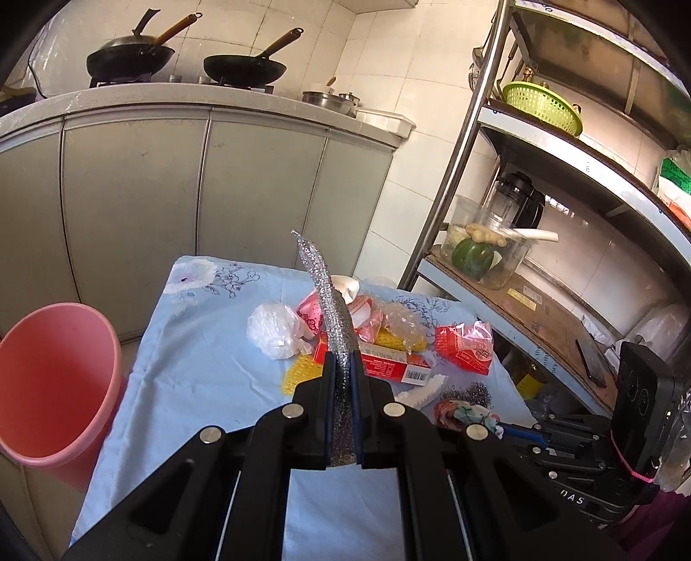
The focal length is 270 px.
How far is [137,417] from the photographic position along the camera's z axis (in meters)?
0.17

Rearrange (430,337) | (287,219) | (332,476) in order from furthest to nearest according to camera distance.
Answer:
(287,219), (430,337), (332,476)

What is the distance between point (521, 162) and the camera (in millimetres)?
668

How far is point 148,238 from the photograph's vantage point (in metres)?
0.57

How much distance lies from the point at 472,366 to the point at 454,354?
4.0cm

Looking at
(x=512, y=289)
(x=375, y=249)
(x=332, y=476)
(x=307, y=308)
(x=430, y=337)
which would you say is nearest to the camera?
(x=332, y=476)

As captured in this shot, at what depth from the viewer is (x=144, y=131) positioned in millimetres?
401

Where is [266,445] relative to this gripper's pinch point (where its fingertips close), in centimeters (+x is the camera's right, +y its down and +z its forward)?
(-2.1, 0.7, -6.8)

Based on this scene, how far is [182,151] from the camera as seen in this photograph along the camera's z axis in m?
0.51

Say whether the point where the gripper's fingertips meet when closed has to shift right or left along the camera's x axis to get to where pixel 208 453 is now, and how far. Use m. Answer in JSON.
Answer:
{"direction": "left", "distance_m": 0.037}

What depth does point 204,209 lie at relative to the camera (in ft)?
2.13

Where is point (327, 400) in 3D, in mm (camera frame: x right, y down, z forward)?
(-6, 37, 86)

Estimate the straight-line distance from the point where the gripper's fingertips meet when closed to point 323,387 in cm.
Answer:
3.9

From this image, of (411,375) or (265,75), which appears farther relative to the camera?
(265,75)

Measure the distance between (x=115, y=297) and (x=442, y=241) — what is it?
915mm

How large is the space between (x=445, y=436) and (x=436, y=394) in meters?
0.24

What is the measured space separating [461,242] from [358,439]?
57.9 cm

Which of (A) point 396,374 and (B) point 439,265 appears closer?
(A) point 396,374

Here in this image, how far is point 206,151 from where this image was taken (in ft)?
1.81

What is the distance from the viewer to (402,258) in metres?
1.14

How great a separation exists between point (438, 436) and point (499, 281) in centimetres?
60.5

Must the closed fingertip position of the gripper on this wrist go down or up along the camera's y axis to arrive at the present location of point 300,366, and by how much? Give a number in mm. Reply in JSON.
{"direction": "down", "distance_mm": 43}

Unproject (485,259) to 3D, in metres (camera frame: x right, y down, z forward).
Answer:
(0.317, -0.075, 0.534)

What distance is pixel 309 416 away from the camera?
8.0 cm

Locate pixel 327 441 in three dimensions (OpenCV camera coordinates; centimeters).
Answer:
(-0.5, 4.5, 7.2)

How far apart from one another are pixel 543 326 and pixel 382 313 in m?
0.44

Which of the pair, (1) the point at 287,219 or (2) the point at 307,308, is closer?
(2) the point at 307,308
